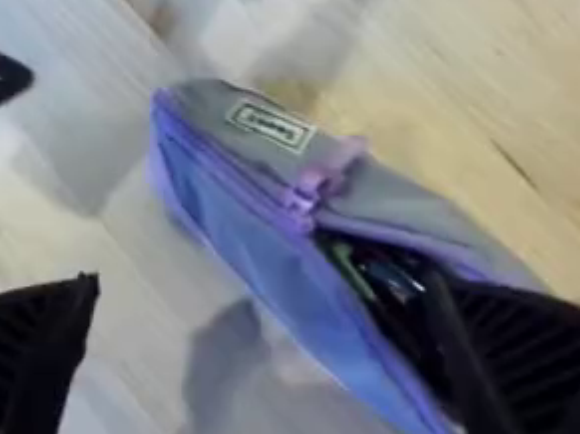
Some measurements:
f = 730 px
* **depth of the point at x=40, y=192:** 40 centimetres
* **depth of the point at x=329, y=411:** 37 centimetres
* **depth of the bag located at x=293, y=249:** 29 centimetres
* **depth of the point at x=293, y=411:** 37 centimetres
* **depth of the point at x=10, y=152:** 40 centimetres
